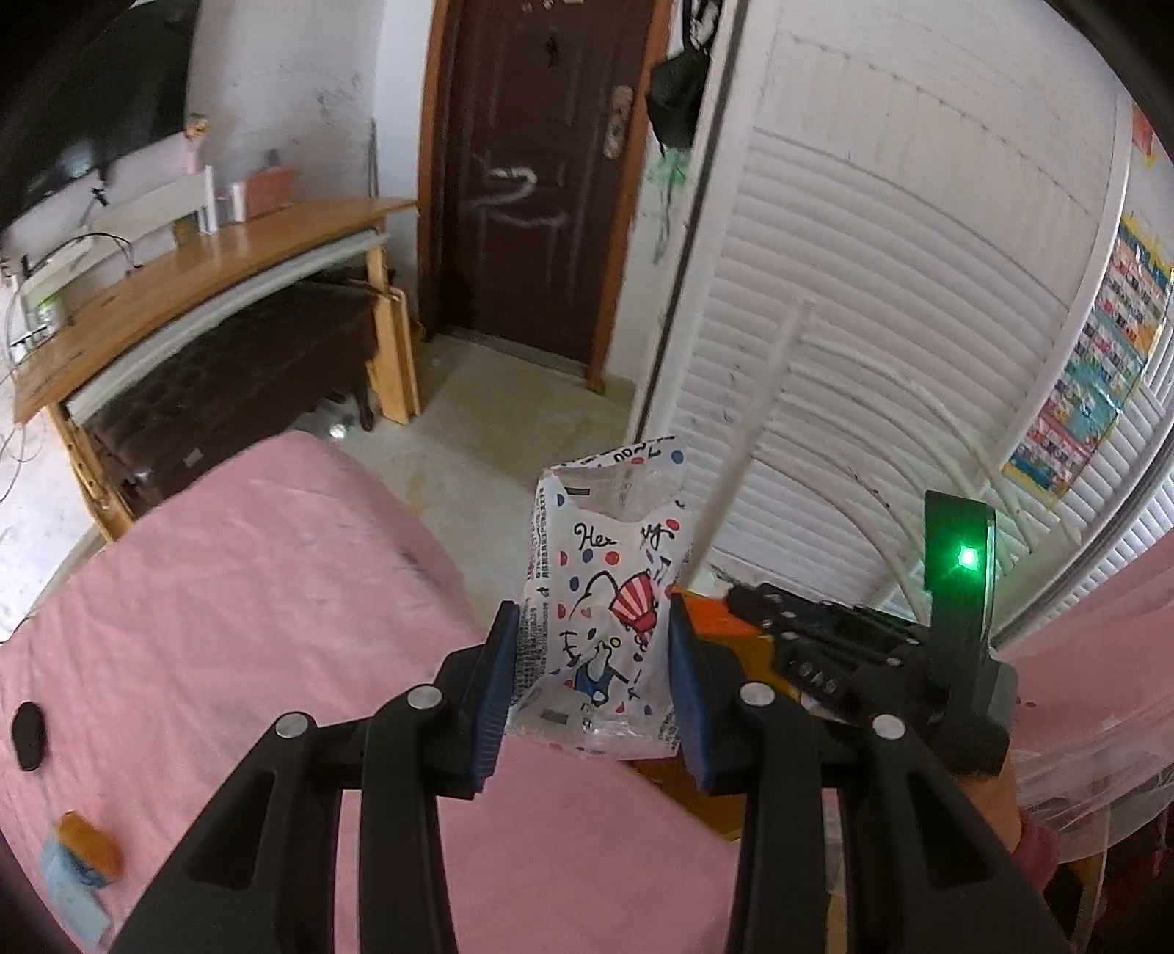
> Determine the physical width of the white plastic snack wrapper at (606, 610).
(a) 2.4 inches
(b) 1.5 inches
(b) 1.5 inches
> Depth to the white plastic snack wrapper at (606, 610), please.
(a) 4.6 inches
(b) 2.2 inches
(a) 4.6 inches
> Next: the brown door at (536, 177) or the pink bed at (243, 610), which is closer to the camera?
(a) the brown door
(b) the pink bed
(b) the pink bed
